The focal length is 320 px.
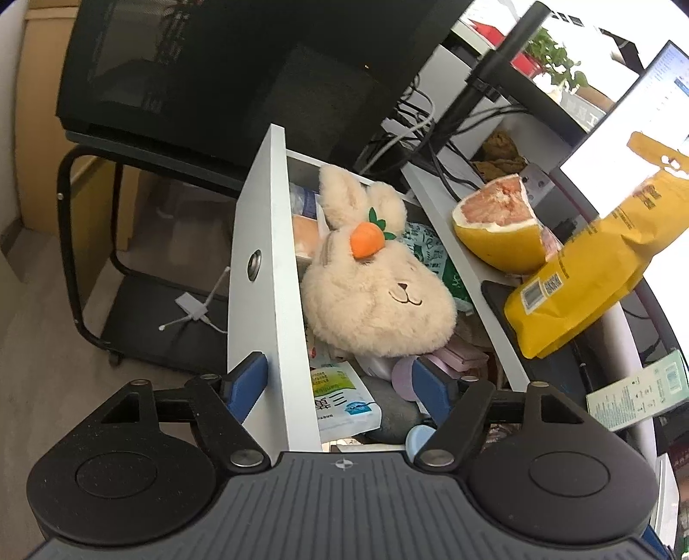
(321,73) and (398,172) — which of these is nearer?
(321,73)

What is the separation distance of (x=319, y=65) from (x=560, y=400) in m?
0.368

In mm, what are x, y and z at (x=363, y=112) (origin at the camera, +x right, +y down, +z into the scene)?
(25, -216, 350)

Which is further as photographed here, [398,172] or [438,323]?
[398,172]

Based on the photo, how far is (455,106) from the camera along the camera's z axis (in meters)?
0.378

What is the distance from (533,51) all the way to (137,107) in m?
0.959

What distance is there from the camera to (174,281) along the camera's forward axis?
0.936m

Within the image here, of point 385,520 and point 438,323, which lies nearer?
point 385,520

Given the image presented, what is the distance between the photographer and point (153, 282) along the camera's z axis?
847mm

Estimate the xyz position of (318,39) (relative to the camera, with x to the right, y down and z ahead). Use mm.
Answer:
(-27, -268, 269)

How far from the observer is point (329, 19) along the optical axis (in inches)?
9.91

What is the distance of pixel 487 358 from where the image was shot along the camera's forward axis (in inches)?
11.26

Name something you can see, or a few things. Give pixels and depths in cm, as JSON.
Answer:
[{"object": "black wheeled stand", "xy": [142, 319], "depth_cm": 76.3}, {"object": "halved pomelo", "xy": [499, 228], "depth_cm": 25.0}, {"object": "orange carrot", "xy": [367, 241], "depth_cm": 25.9}, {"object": "white drawer", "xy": [263, 241], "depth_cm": 19.4}]

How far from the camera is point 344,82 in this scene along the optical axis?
0.316m

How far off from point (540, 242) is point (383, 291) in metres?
0.145

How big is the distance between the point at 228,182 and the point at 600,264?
16.11 inches

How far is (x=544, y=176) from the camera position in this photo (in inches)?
24.06

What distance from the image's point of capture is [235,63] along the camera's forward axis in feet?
0.897
